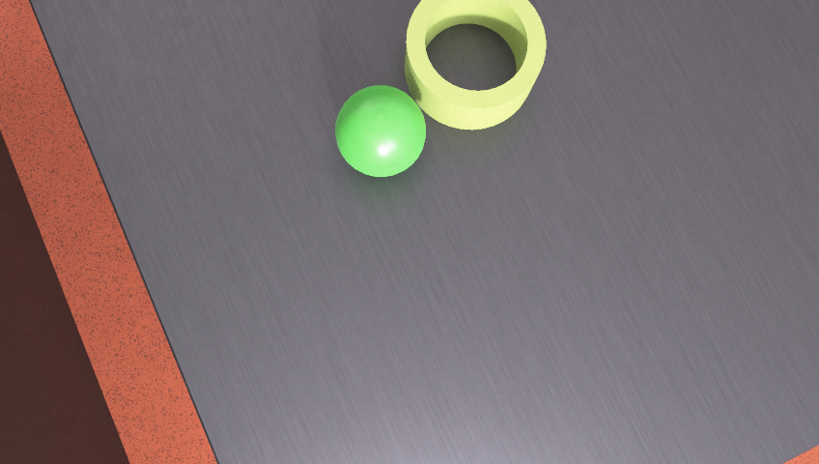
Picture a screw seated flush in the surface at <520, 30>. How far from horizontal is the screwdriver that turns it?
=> 1 deg
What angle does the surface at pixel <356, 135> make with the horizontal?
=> 38 deg
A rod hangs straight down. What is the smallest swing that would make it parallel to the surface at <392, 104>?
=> 67 deg
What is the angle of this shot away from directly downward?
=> 11 deg
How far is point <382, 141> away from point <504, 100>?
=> 96 millimetres
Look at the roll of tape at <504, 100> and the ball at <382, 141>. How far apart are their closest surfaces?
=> 10 millimetres
